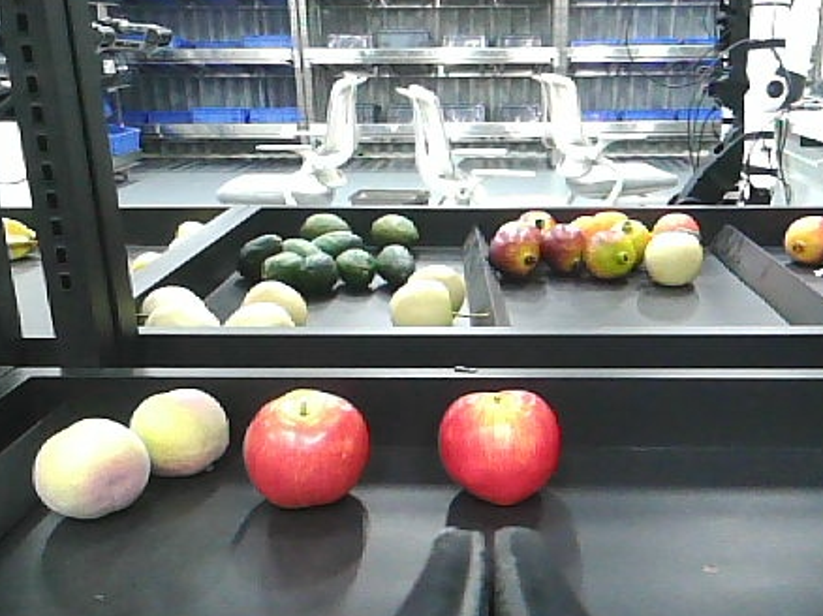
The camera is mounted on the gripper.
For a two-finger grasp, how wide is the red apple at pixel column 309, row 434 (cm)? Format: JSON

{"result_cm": 9.8}

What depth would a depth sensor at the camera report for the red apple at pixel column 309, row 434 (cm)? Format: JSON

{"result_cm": 71.5}

